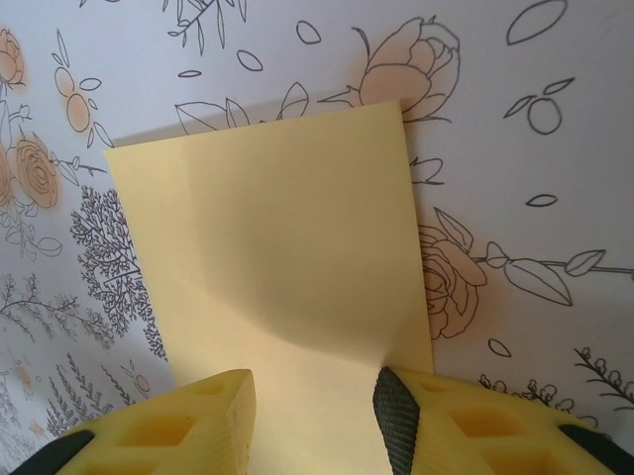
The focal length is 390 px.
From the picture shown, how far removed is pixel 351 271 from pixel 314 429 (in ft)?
0.174

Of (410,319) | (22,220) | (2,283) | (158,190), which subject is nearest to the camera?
(410,319)

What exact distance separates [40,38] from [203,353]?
0.111m

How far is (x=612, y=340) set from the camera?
6.5 cm

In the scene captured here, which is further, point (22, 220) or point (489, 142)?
point (22, 220)

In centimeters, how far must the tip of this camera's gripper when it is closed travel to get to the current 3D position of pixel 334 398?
1.0

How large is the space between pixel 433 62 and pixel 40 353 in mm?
232

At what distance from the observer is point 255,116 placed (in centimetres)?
8.8

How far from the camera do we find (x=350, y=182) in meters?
0.079

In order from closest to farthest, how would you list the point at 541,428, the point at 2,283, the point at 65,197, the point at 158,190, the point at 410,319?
the point at 541,428 → the point at 410,319 → the point at 158,190 → the point at 65,197 → the point at 2,283

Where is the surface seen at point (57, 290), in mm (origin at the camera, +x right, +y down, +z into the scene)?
(-114, 23, 166)

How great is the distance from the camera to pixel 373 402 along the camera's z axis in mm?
95

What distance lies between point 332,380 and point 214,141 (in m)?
0.067

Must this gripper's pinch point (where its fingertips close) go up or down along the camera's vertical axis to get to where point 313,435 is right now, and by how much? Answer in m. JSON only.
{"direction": "down", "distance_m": 0.021}

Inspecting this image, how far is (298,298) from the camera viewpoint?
96 mm

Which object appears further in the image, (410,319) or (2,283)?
(2,283)

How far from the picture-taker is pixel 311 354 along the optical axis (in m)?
0.100

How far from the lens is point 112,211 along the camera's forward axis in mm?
127

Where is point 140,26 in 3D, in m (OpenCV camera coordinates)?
(-0.046, -0.054, 0.097)

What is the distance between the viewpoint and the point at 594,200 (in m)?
0.060

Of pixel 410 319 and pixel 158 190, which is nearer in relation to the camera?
pixel 410 319

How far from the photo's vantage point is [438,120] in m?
0.068

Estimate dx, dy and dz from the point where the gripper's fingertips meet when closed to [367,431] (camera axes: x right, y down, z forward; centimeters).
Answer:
(1.1, 1.4, 0.5)

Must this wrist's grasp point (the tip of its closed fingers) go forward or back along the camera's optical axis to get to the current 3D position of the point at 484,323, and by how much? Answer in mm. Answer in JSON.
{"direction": "back", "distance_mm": 18}

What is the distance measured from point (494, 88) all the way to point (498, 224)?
0.075 feet

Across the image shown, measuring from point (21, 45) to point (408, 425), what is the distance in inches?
6.31

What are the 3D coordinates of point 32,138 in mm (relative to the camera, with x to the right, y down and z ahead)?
(-105, -36, 140)
